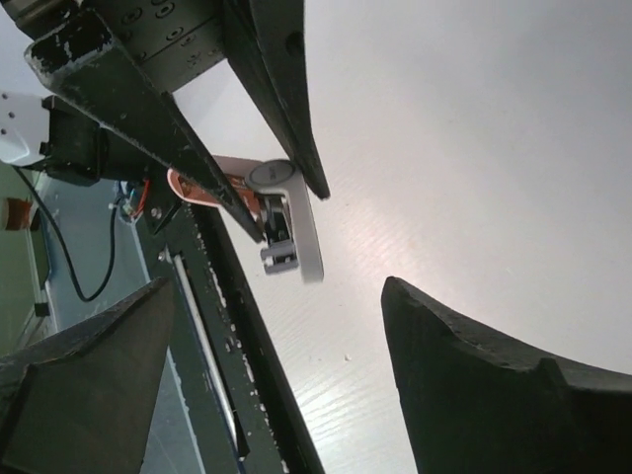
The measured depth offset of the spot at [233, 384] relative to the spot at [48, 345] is 13.0 in.
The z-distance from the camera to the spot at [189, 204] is 18.9 in.
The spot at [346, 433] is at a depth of 12.8 in.
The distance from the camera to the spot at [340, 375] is 13.1 in.
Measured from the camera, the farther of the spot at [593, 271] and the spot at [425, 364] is the spot at [593, 271].
